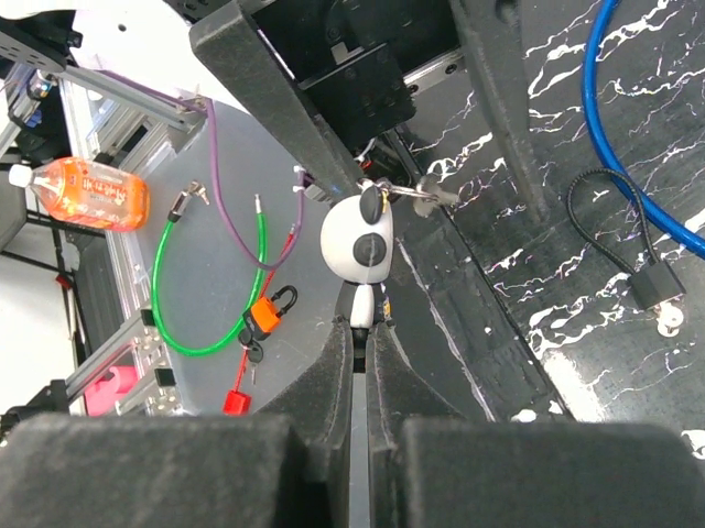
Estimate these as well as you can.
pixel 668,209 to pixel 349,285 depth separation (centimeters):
26.6
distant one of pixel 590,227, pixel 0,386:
pixel 0,386
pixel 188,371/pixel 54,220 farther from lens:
pixel 54,220
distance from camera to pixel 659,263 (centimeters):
38.7
